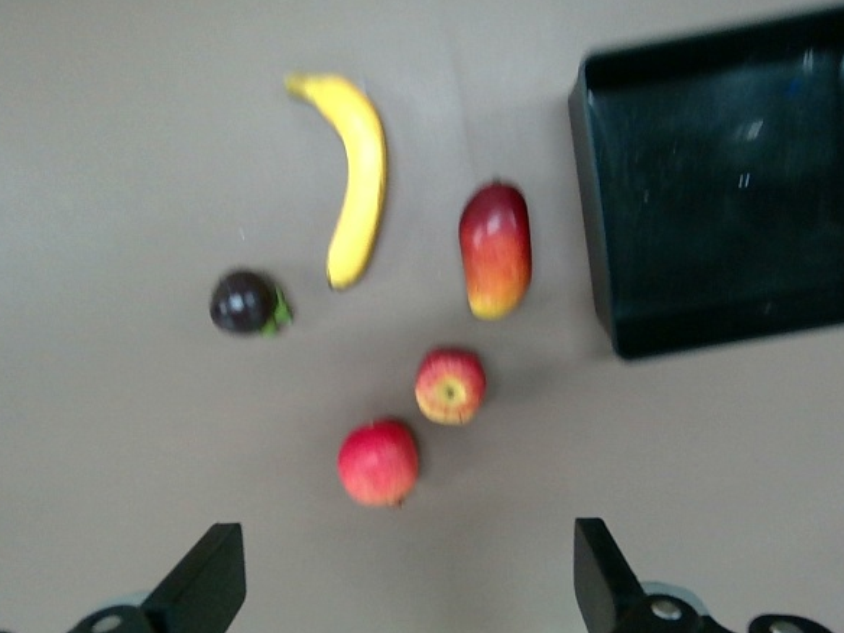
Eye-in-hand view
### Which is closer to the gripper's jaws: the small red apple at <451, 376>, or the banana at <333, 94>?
The closer one is the small red apple.

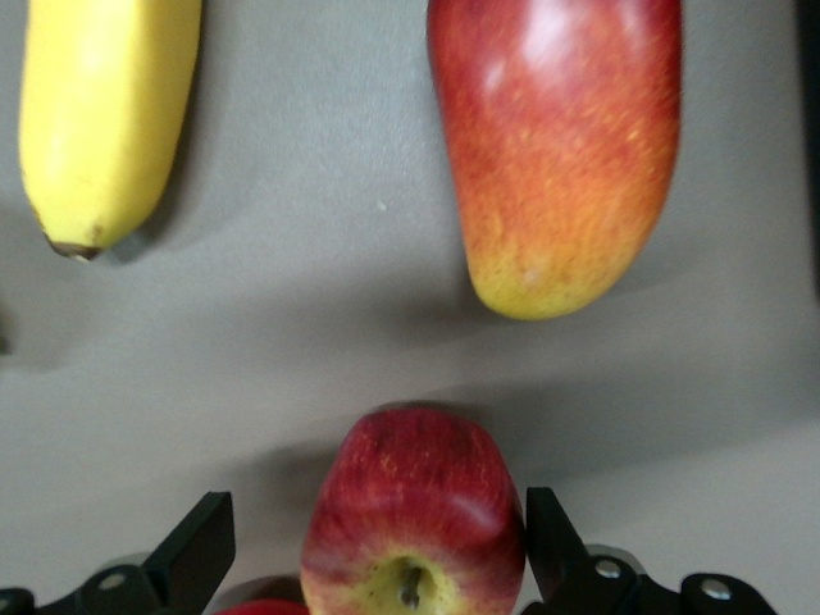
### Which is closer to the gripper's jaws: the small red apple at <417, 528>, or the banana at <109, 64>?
The closer one is the small red apple.

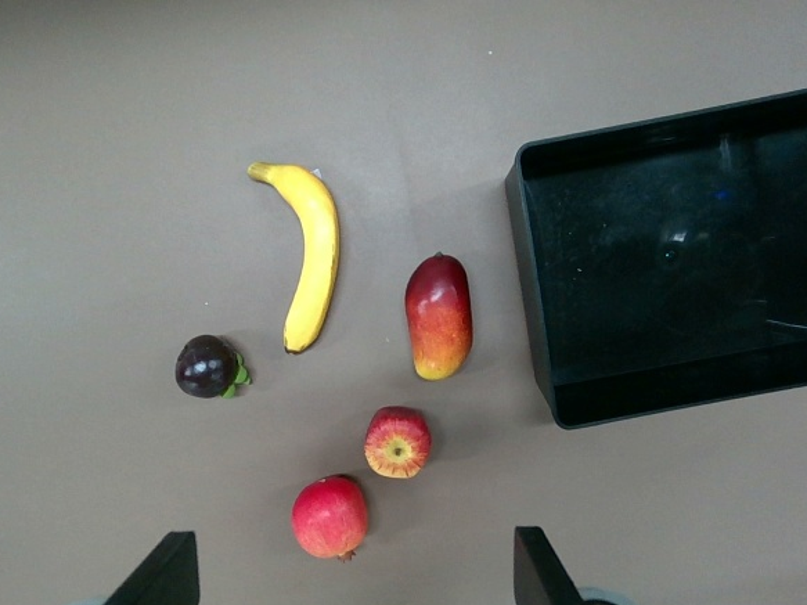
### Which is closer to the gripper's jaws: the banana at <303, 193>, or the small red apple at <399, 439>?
The closer one is the small red apple.

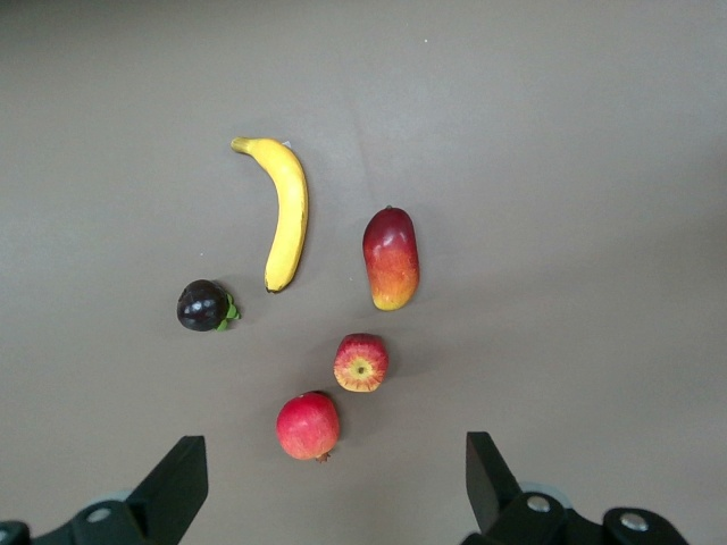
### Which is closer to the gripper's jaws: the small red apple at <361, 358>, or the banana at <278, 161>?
The closer one is the small red apple.

